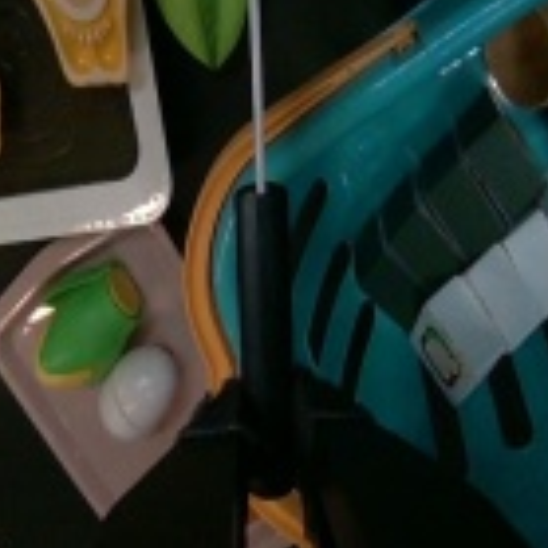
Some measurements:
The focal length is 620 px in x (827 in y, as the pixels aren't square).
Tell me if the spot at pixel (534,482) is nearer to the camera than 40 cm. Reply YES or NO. YES.
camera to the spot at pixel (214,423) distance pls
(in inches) 4.5 in.
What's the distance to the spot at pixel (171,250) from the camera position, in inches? 14.8 in.
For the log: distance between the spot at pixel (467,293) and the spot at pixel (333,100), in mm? 141 mm.
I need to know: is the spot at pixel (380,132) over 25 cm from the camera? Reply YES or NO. YES.
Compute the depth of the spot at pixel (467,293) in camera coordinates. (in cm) 31.7 cm.
